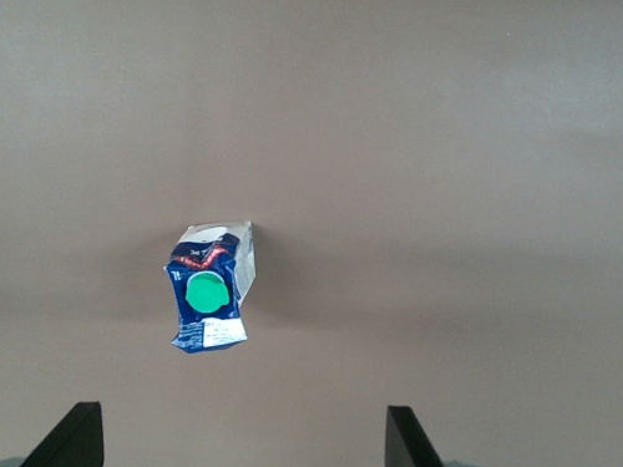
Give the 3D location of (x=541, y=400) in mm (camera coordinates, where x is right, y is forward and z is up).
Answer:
(299, 641, -218)

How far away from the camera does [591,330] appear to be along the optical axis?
0.628 m

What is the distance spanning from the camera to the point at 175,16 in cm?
52.1

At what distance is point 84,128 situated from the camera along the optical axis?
53.4cm

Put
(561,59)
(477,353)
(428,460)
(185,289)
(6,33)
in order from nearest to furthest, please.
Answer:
(428,460) → (185,289) → (6,33) → (561,59) → (477,353)

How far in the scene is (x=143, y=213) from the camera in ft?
1.826

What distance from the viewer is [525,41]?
557 millimetres

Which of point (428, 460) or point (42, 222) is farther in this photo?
point (42, 222)

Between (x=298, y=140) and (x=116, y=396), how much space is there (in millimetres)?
395

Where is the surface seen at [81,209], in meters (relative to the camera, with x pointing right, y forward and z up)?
(-0.270, 0.550, 0.028)

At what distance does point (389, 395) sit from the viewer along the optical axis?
62.3cm

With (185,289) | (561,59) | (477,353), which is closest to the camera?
(185,289)

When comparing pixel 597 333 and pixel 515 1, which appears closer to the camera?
pixel 515 1

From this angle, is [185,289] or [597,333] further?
[597,333]

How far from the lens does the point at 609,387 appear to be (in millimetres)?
645

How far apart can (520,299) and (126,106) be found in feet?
1.723

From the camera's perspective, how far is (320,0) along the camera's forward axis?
1.740ft

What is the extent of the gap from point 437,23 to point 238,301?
0.376m

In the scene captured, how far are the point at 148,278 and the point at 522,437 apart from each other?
0.529 m

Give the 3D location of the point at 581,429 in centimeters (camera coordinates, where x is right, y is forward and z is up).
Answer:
(35.7, 65.3, -26.0)

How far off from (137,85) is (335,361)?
0.406 meters

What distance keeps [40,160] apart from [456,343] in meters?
0.548

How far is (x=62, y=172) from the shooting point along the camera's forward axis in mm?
540
